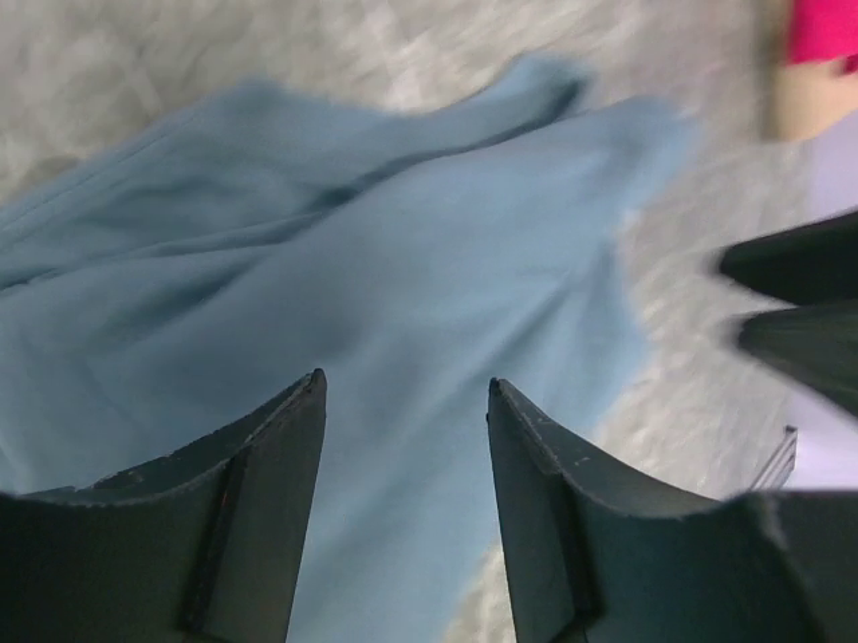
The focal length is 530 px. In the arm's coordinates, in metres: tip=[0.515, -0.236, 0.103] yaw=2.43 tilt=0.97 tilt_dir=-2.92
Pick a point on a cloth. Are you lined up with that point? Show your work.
Cloth: pixel (278, 233)
Going straight down, the gripper lands at: (282, 344)
Gap right in the image ≈ -0.003 m
Gap up in the image ≈ 0.043 m
Image right, in the arm's axes = (cos(yaw), sin(yaw)) = (cos(2.43), sin(2.43)) = (-0.757, 0.653)
Image up, in the arm's axes = (-sin(yaw), cos(yaw)) = (-0.653, -0.757)
Move = gap right × image right + gap up × image up = -0.003 × (-0.757, 0.653) + 0.043 × (-0.653, -0.757) = (-0.026, -0.035) m
Goal = tip + move = (0.515, -0.236) + (-0.026, -0.035) = (0.489, -0.271) m
Length of the move = √((-0.026)² + (-0.035)²) = 0.044 m
Lined up (within 0.02 m)? 0.044 ≥ 0.02, so no
